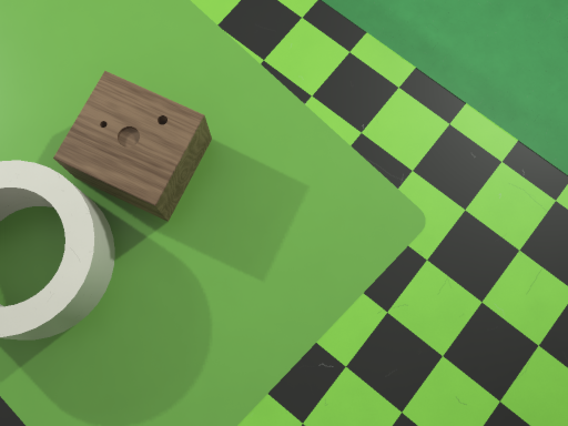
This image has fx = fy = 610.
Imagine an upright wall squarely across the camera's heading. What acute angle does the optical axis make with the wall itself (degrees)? about 14 degrees
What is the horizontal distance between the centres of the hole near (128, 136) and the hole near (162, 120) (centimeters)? about 2.5 cm
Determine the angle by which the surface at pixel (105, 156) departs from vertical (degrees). about 90 degrees
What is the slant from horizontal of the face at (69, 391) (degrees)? about 0 degrees
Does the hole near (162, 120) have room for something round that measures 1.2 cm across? no
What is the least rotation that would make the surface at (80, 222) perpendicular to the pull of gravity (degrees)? about 0 degrees
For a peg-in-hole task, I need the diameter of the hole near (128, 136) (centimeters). about 1.5 cm
